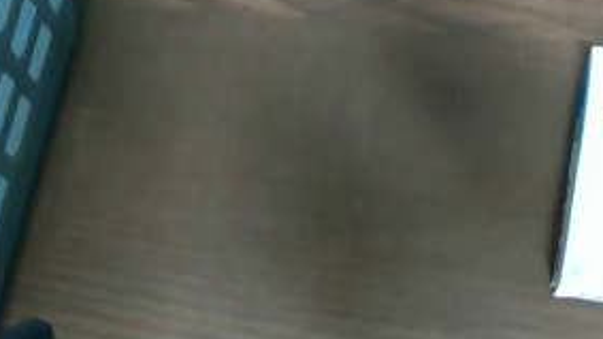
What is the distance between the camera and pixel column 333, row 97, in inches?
14.0 in or so.
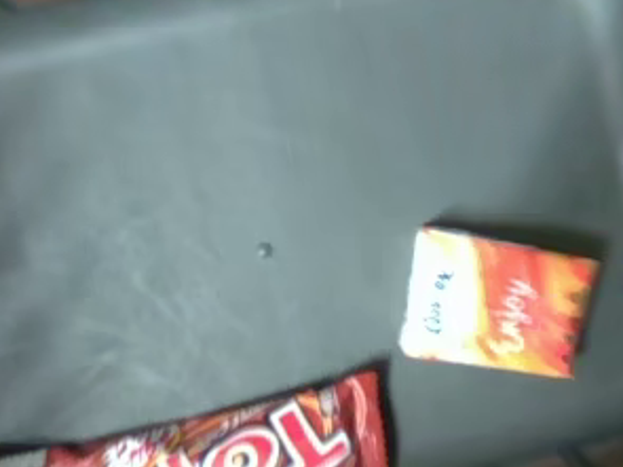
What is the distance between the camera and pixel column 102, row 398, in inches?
12.2 in or so.
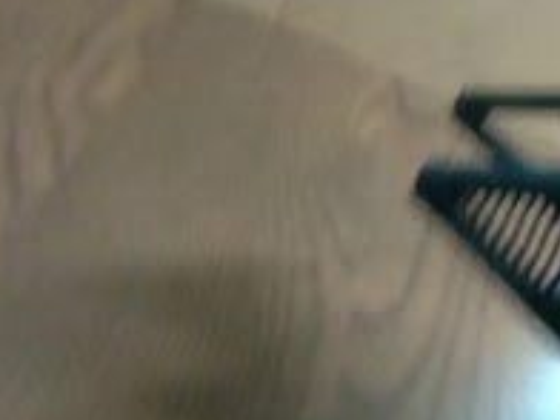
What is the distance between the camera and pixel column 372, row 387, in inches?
19.8 in or so.
